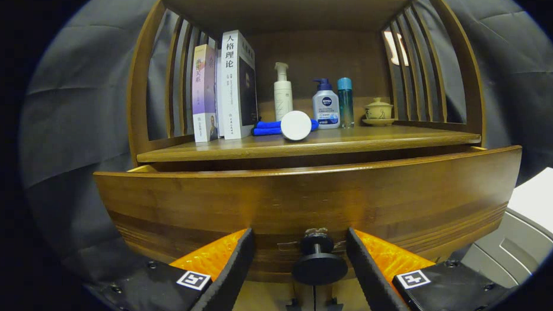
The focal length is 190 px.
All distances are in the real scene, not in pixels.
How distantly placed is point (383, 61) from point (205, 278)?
660 millimetres

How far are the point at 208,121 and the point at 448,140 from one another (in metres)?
0.41

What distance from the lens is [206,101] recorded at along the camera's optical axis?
35.3 centimetres

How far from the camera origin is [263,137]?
0.33 meters

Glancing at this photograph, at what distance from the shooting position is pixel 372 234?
0.439 ft

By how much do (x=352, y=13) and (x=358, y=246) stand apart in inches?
22.85

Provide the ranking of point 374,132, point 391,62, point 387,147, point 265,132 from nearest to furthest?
point 387,147 → point 374,132 → point 265,132 → point 391,62

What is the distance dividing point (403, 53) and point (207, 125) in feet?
1.69

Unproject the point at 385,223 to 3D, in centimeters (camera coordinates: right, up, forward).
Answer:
(8.7, -6.4, 13.0)

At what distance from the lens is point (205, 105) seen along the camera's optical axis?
0.35 metres

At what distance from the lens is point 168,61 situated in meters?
0.31

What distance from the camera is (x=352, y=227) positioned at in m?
0.14

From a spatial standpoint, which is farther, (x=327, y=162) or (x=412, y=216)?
(x=327, y=162)

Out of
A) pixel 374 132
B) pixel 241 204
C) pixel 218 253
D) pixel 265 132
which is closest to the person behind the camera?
pixel 218 253

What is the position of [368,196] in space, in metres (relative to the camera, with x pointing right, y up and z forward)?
(0.066, -0.035, 0.128)

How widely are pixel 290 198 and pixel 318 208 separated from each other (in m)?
0.02

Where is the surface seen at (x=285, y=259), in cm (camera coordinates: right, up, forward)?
(0.4, -10.5, 14.7)

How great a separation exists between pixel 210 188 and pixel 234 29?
549 millimetres

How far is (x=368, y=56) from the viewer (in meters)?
0.47

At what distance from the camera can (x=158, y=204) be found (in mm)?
157

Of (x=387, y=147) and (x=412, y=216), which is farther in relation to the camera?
(x=387, y=147)

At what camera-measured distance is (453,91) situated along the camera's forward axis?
0.64 metres
